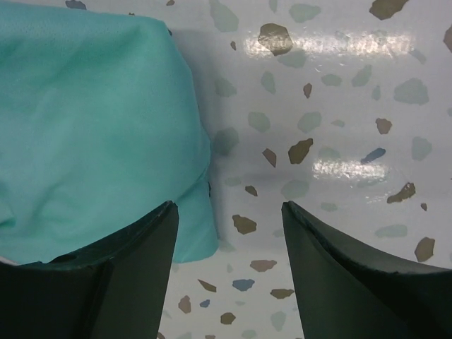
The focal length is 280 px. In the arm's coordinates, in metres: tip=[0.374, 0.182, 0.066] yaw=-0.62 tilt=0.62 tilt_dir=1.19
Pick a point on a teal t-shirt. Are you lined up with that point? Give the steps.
Teal t-shirt: pixel (104, 141)
Spot straight below the gripper: (241, 179)
Error right in the picture ≈ -0.080 m
Error up in the picture ≈ 0.030 m
Picture right, in the arm's axes = (cos(yaw), sin(yaw)) = (cos(-0.62), sin(-0.62)) = (0.814, -0.581)
Picture up, in the arm's axes = (-sin(yaw), cos(yaw)) = (0.581, 0.814)
Move = error right * picture right + error up * picture up = -0.080 * (0.814, -0.581) + 0.030 * (0.581, 0.814) = (-0.048, 0.071) m
New position = tip + move = (0.374, 0.182) + (-0.048, 0.071) = (0.326, 0.253) m
Length of the move = sqrt((-0.048)^2 + 0.071^2) = 0.086 m
Lined up (within 0.02 m)? 0.086 >= 0.02, so no
